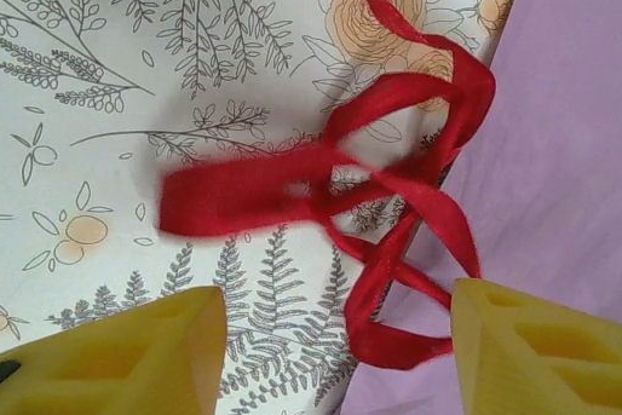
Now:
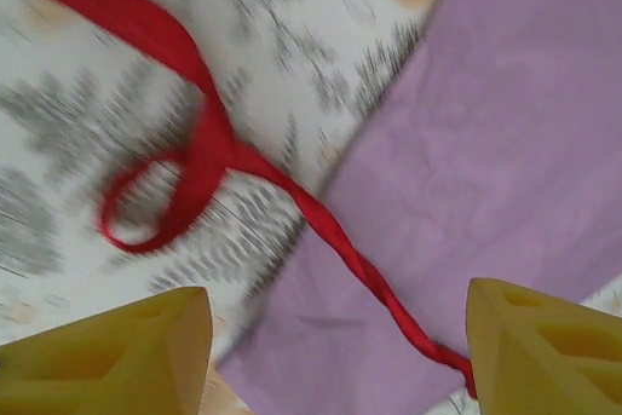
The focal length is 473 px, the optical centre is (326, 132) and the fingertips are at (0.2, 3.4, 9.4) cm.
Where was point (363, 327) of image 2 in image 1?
[431, 400]
